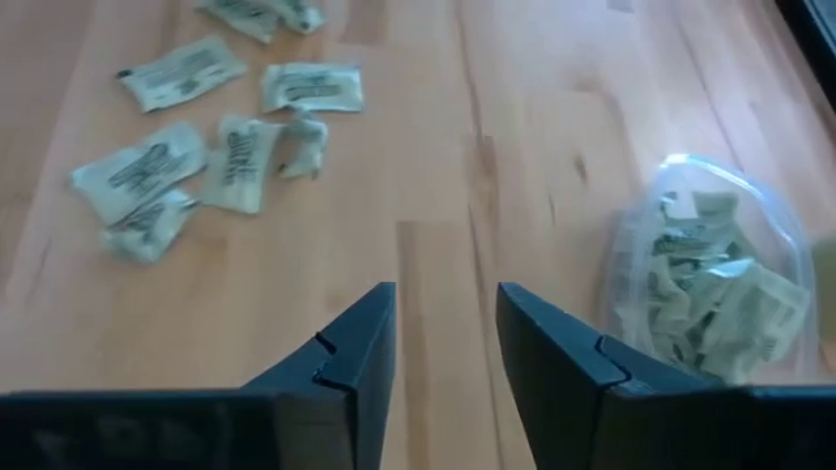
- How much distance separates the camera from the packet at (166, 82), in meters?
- 0.238 m or so.
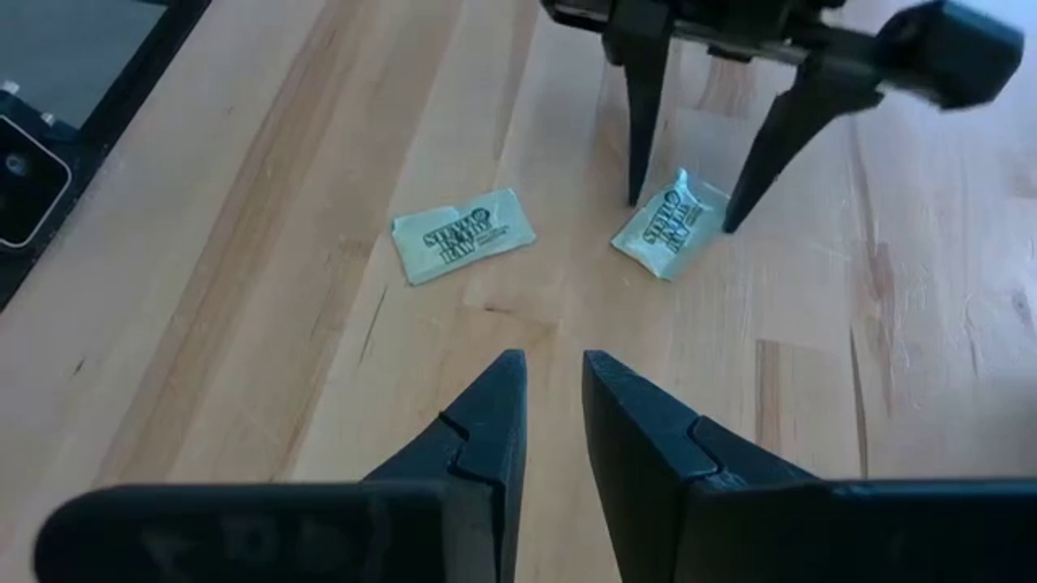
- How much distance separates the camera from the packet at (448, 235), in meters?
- 0.245 m or so.
